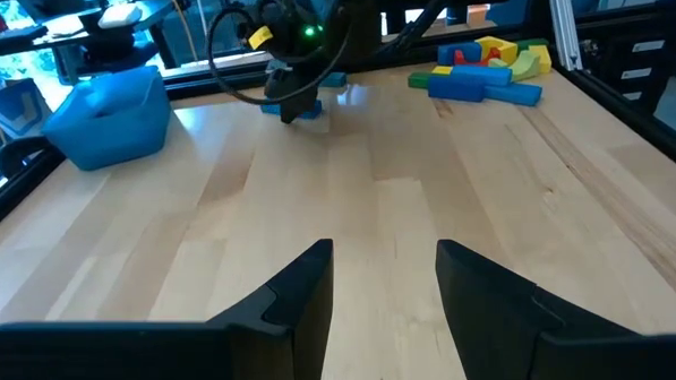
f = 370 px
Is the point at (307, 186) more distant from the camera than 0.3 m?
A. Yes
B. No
A
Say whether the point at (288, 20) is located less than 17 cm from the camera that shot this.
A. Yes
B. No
B
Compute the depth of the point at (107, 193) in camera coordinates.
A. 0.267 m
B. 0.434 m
B
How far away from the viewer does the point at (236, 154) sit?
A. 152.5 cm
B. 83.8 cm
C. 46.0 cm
C
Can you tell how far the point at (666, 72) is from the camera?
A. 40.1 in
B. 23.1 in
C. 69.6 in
B
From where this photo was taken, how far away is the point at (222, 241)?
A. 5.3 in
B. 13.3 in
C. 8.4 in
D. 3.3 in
B
